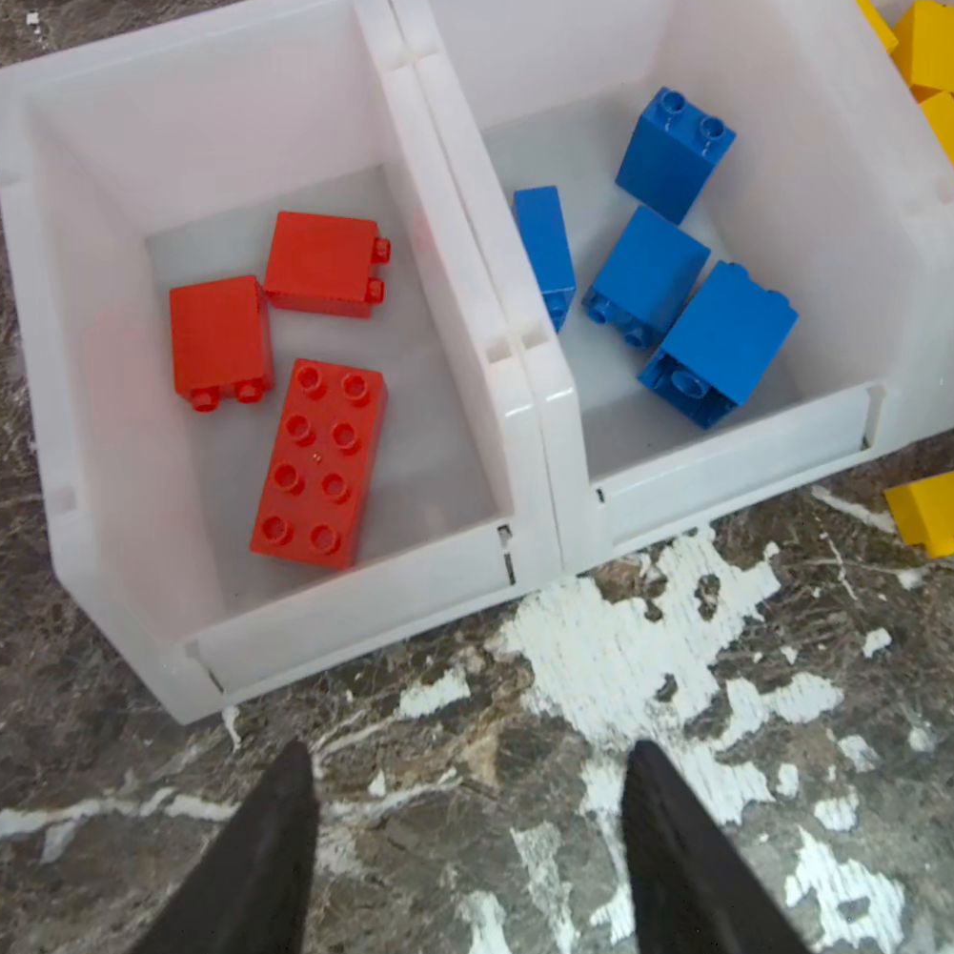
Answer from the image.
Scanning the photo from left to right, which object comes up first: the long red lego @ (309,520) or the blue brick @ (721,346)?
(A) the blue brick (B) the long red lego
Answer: (B) the long red lego
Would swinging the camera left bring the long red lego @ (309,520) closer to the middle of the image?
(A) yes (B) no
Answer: (A) yes
